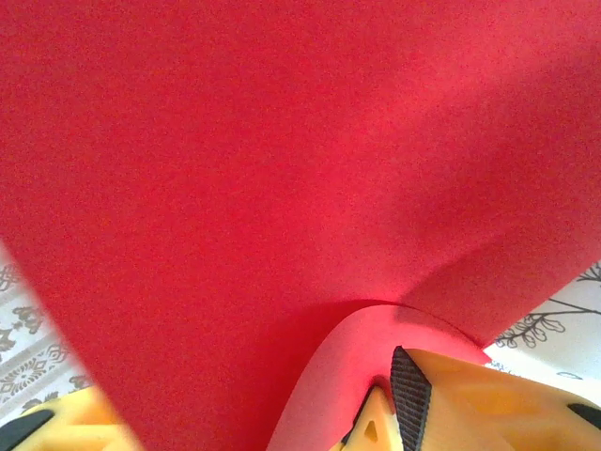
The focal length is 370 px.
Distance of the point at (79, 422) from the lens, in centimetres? 6.0cm
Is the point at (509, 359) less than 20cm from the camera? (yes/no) yes
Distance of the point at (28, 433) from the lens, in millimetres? 57mm
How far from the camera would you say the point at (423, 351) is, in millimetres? 85mm
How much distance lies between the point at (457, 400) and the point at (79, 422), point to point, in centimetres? 6.4cm
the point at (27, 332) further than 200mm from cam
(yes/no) yes
